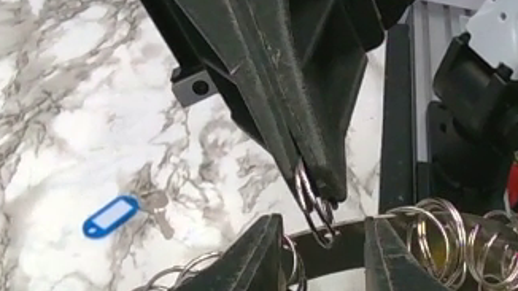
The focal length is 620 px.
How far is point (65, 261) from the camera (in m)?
0.466
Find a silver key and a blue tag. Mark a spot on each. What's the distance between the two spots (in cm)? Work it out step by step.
Silver key: at (156, 201), depth: about 52.2 cm
Blue tag: at (102, 223), depth: about 49.4 cm
Offset across the image: about 3.8 cm
Depth offset = 52.2 - 49.4 = 2.8 cm
Distance = sqrt(offset across the image^2 + depth offset^2) = sqrt(3.8^2 + 2.8^2) = 4.7 cm
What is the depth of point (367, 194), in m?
0.572
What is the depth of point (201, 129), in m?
0.592
